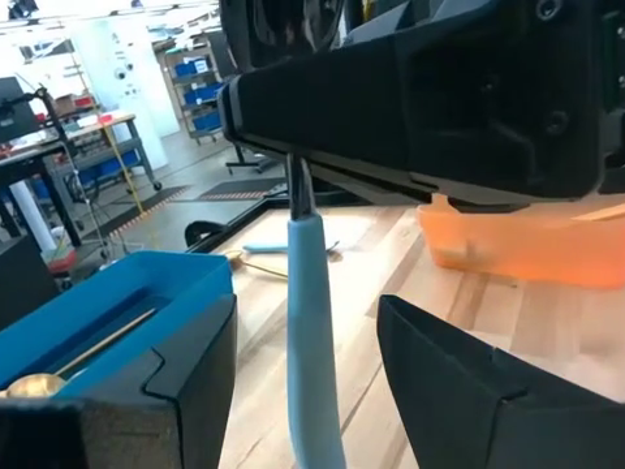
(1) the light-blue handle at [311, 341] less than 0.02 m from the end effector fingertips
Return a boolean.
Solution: True
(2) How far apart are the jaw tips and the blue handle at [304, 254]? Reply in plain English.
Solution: The distance from the fingertips to the blue handle at [304, 254] is 0.018 m.
